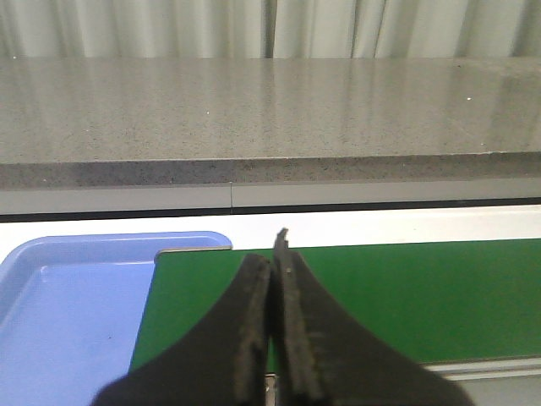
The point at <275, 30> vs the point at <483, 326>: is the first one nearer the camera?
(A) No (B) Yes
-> (A)
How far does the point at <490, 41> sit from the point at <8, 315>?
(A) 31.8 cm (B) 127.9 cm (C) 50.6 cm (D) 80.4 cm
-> (B)
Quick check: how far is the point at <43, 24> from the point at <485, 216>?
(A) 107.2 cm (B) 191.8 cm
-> (A)
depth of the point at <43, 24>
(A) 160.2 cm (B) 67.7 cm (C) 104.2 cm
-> (C)
